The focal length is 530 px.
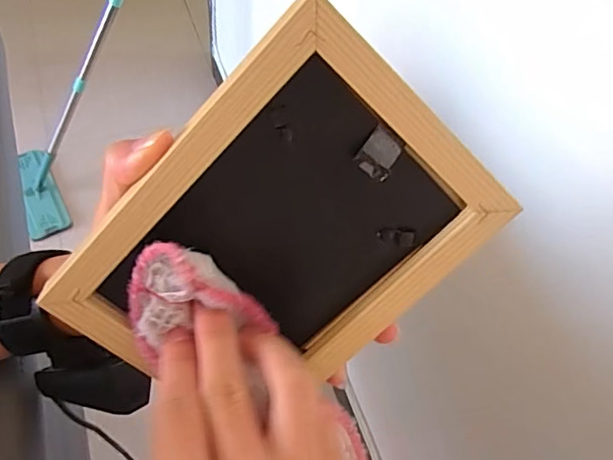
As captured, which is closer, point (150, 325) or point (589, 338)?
point (150, 325)

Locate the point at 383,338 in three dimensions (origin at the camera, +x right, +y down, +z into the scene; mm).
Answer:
(33, 48, 242)

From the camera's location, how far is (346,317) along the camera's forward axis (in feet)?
0.761

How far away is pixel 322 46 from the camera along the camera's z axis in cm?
18.0

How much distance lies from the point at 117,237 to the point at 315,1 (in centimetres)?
11.0

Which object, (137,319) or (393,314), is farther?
(393,314)

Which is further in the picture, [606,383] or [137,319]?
[606,383]

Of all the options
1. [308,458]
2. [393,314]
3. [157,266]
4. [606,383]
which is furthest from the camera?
[606,383]

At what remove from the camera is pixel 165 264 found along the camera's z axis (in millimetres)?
197

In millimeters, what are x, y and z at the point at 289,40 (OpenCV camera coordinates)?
(-6, -63, 176)

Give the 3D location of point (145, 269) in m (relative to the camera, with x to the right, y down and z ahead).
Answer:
(-0.062, 0.015, 0.200)

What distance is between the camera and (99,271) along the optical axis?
0.204 metres

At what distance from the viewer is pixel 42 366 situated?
1.023ft

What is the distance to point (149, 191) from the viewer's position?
7.55 inches

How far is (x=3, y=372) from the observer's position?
31.0 centimetres

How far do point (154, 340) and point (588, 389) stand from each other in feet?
2.835

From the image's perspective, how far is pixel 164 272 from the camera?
0.199 meters

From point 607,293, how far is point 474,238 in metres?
0.762

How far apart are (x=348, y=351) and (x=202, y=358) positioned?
69 millimetres

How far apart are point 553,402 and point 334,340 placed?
2.708ft

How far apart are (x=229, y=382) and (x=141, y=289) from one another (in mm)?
50

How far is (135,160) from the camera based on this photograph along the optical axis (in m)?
0.195

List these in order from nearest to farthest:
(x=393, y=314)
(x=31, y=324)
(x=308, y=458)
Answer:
(x=308, y=458), (x=393, y=314), (x=31, y=324)
